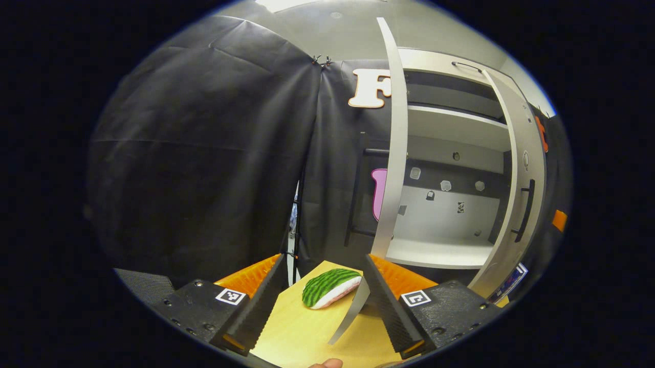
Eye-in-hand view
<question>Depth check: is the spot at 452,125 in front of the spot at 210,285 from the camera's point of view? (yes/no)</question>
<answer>No</answer>
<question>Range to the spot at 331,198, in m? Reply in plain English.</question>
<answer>Approximately 0.754 m.</answer>
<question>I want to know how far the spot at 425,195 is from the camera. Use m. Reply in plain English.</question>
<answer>Depth: 0.538 m.</answer>
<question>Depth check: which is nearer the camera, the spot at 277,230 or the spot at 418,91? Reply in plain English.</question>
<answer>The spot at 418,91 is the nearer one.</answer>
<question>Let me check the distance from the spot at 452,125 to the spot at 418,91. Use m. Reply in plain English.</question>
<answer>Around 0.206 m, point to point.</answer>
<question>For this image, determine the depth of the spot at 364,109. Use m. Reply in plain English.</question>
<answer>0.670 m or so.</answer>
